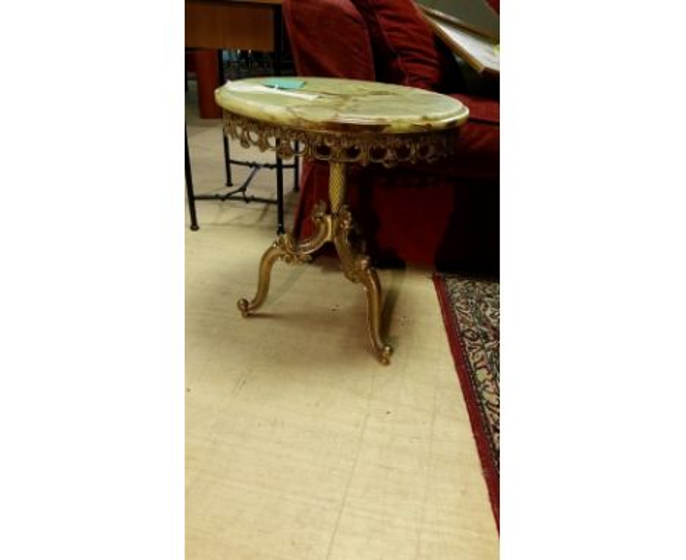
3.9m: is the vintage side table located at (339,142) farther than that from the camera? no
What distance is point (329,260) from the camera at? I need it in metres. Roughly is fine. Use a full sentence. The depth of point (329,260) is 2.3m.
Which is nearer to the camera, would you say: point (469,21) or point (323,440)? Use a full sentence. Out of point (469,21) and point (323,440), closest to the camera is point (323,440).
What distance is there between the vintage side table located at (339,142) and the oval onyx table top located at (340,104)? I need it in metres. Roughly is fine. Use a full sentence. The vector from the vintage side table located at (339,142) to the oval onyx table top located at (340,104) has a length of 0.1m.
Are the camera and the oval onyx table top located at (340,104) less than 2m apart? yes
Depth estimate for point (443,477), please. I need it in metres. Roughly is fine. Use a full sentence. Judging by eye, point (443,477) is 1.6m from the camera.
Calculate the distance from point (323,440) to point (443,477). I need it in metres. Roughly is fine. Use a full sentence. distance from point (323,440) to point (443,477) is roughly 0.2m
